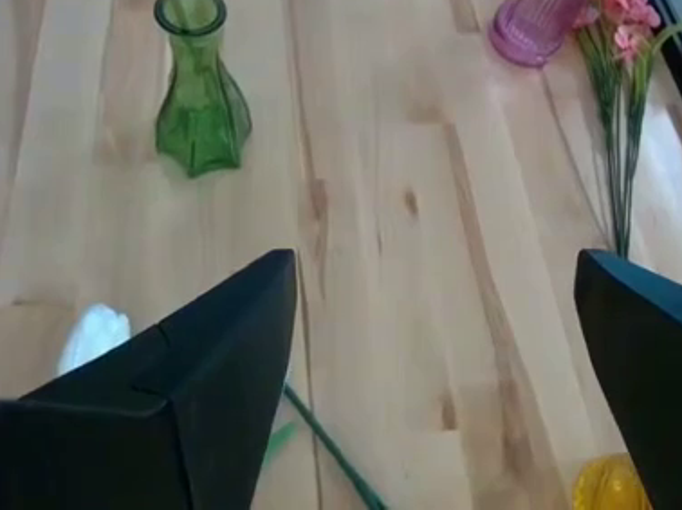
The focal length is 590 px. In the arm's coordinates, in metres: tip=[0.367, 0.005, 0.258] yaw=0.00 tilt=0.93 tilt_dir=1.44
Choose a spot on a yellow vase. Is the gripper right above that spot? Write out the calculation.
Yellow vase: pixel (605, 474)
Where the gripper would land: (330, 456)
Error right in the image ≈ 0.159 m
Error up in the image ≈ -0.008 m
Image right, in the arm's axes = (cos(yaw), sin(yaw)) = (cos(0.00), sin(0.00)) = (1.000, 0.000)
Image up, in the arm's axes = (-sin(yaw), cos(yaw)) = (0.000, 1.000)
Move = error right * image right + error up * image up = 0.159 * (1.000, 0.000) + (-0.008) * (0.000, 1.000) = (0.159, -0.008) m
Target = tip + move = (0.367, 0.005) + (0.159, -0.008) = (0.526, -0.003) m
Distance to move = sqrt(0.159^2 + (-0.008)^2) = 0.159 m
Lined up (within 0.02 m)? 0.159 >= 0.02, so no
